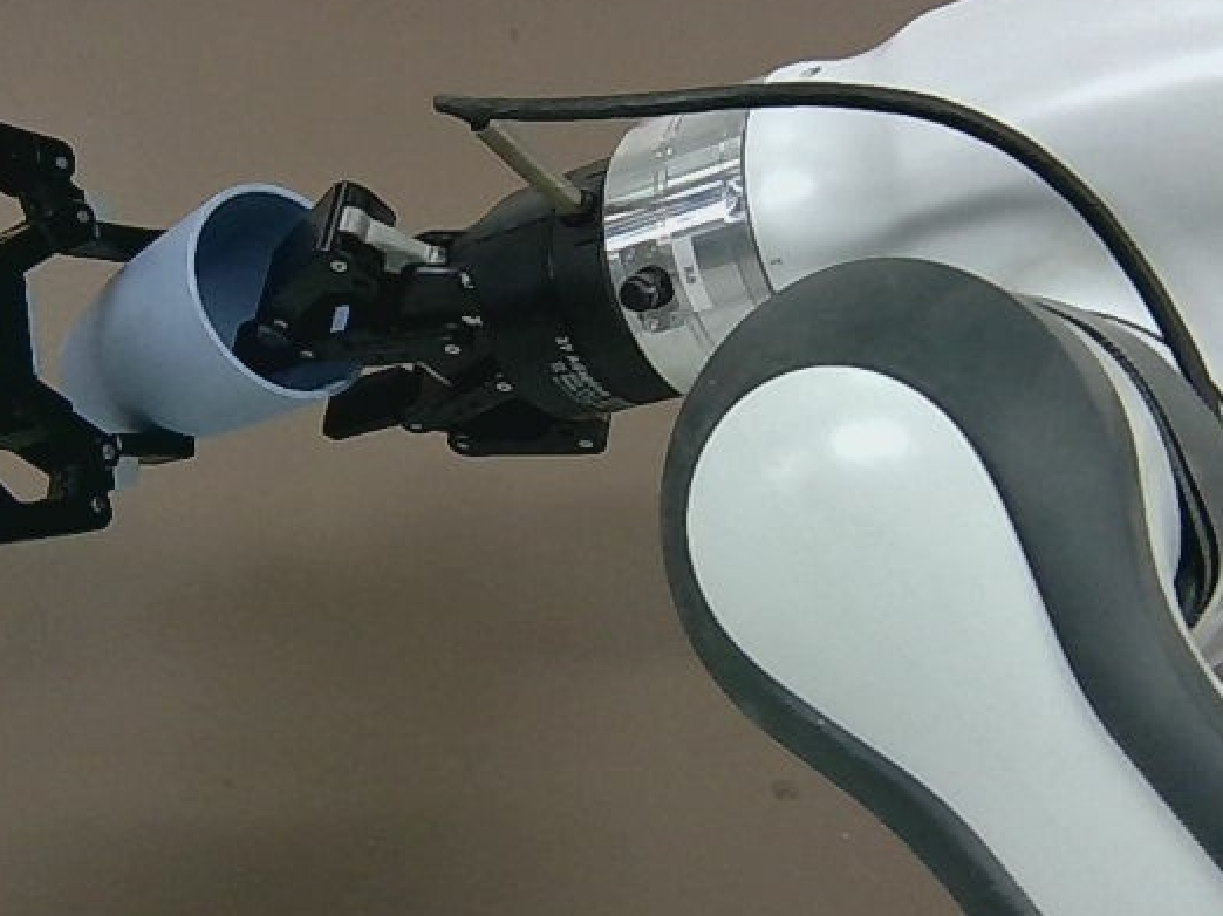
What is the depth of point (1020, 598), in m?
0.285
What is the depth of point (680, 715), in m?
0.840
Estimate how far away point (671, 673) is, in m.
0.843
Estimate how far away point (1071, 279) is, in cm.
37.4
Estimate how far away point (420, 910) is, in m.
0.834
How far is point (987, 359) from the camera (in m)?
0.295
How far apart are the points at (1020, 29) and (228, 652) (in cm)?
58.3
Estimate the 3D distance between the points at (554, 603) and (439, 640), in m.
0.064
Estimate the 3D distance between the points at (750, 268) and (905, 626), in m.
0.142
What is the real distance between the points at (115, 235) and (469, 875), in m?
0.427
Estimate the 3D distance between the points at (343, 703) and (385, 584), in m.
0.067
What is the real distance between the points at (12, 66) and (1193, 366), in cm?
70.2
